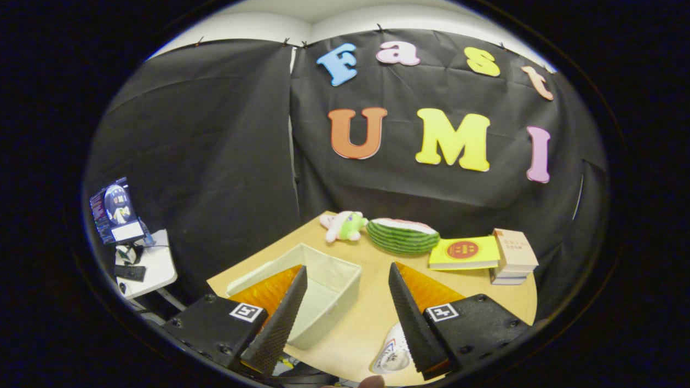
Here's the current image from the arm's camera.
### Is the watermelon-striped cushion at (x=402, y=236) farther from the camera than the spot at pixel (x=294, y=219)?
No

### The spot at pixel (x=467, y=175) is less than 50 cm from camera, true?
No

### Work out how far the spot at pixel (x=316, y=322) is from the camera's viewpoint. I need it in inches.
10.0 in

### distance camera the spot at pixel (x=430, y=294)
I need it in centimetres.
8.6 cm

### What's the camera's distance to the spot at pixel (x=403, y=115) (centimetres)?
76.8 cm

